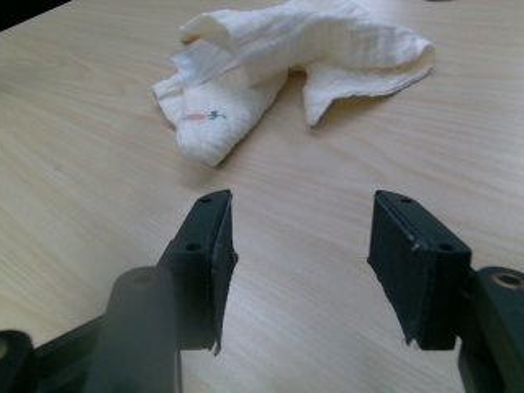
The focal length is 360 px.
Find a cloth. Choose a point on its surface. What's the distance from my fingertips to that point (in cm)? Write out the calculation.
Where the fingertips would meet: at (299, 223), depth ≈ 11.2 cm
Cloth: at (362, 56), depth ≈ 24.7 cm
Ahead = object depth - fingertip depth = 24.7 - 11.2 = 13.5 cm
Right of the fingertips ≈ 5.5 cm
Down from the fingertips ≈ -10.6 cm
Straight-line distance = √(ahead² + right² + down²) = √(13.5² + 5.5² + (-10.6)²) = 18.0 cm
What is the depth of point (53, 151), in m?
0.266
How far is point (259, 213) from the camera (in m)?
0.190
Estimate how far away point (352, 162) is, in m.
0.205
